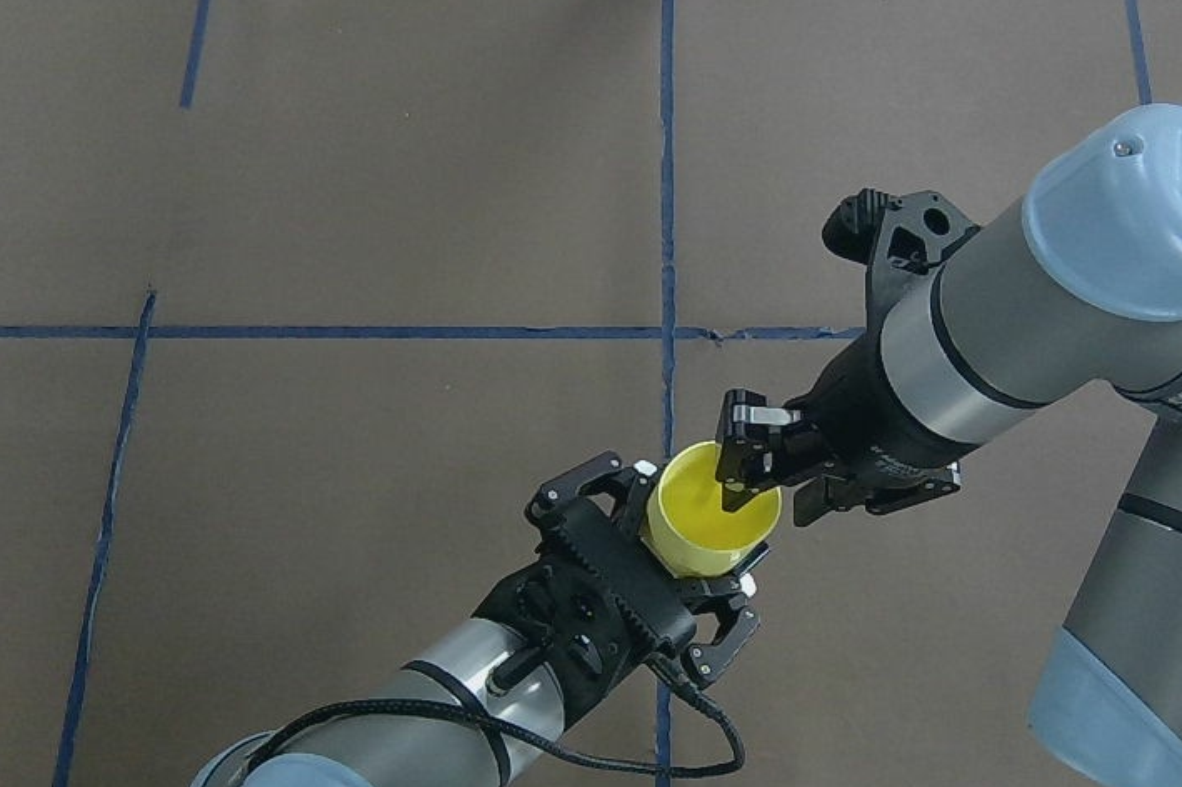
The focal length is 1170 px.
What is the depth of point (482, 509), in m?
0.848
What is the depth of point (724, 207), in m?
0.939
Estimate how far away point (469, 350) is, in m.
0.891
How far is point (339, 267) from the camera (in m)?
0.920
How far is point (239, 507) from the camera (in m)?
0.848
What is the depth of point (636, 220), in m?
0.932
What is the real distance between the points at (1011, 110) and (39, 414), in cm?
80.1
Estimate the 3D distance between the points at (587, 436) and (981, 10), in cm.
51.9
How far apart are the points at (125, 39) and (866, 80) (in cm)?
62.8
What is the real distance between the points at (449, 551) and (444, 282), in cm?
21.9
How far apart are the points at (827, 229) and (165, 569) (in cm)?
54.1
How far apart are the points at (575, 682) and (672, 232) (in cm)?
47.5
